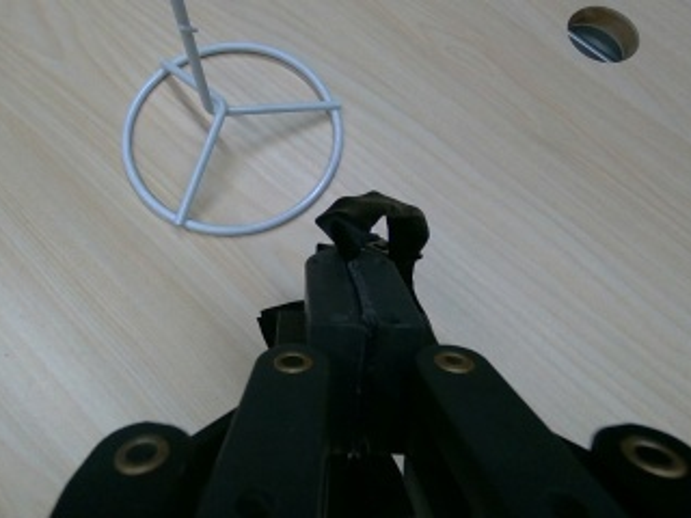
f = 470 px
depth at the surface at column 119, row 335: 0.246 meters.
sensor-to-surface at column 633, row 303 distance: 0.281 meters.
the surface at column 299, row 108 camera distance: 0.286 meters.
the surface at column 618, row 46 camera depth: 0.359 meters.
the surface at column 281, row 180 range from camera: 0.283 meters.
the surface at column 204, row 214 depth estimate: 0.271 meters.
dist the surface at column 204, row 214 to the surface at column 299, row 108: 0.087 meters.
